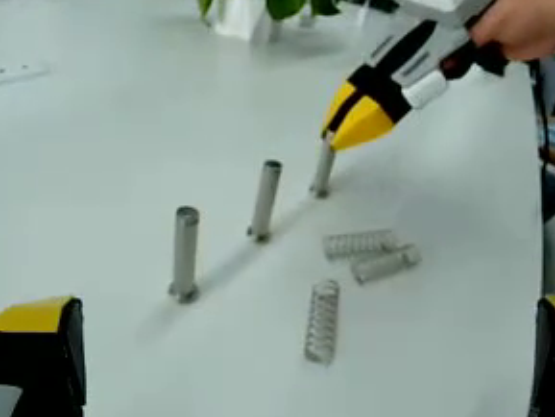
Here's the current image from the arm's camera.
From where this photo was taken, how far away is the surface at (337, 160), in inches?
15.6 inches

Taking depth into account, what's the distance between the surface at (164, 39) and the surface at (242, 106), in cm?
28.3 centimetres

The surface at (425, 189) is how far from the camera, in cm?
38.0 centimetres

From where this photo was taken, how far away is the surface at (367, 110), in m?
0.285 metres

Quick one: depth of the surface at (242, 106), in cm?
46.3 centimetres

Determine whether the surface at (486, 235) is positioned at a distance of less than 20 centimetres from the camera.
no

